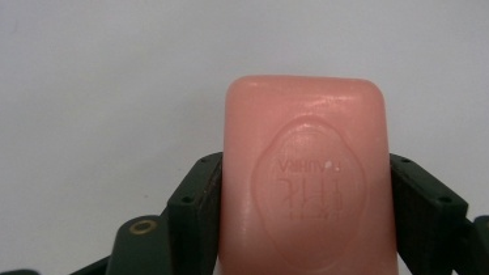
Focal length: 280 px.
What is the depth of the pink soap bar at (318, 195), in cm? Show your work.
Actual size ≈ 4.5 cm
Edge pixels: (222, 195), (390, 195)
Size in pixels = 390 - 222 = 168 px
Distance from the camera = focal length × actual size / size in pixels = 280 × 4.5 / 168 = 7.5 cm
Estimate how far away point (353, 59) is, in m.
0.148
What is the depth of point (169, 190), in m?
0.126
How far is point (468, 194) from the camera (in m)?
0.133
